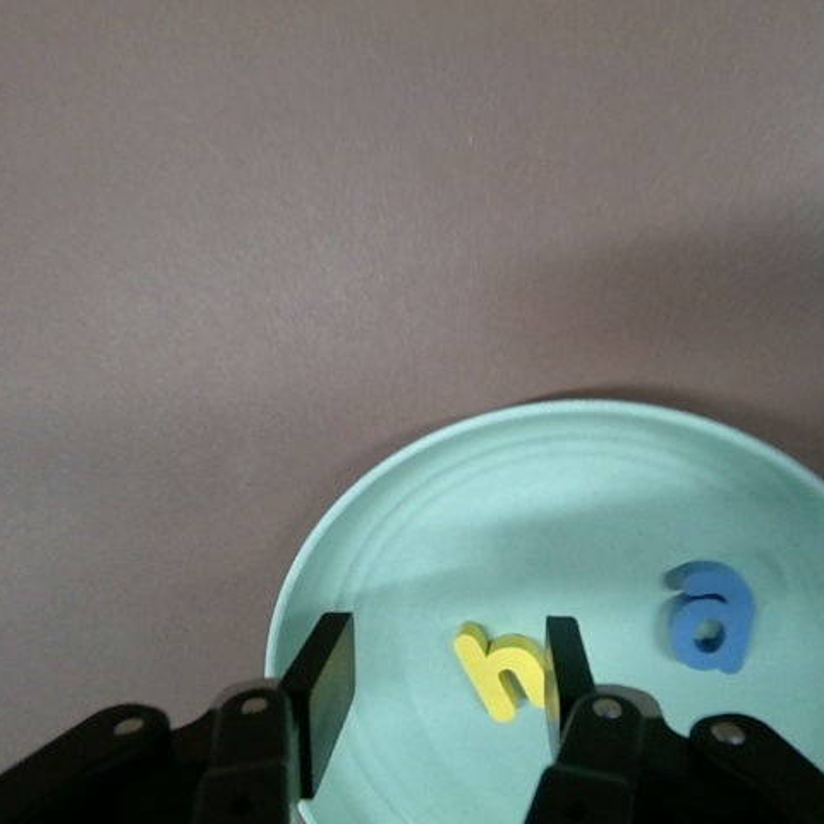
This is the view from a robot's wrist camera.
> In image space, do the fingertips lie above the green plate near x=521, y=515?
no
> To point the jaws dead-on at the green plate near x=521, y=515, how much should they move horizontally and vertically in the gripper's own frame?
0.8 inches to the right / 1.1 inches up
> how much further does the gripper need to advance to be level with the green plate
about 2.0 inches
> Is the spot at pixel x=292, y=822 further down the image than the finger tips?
yes
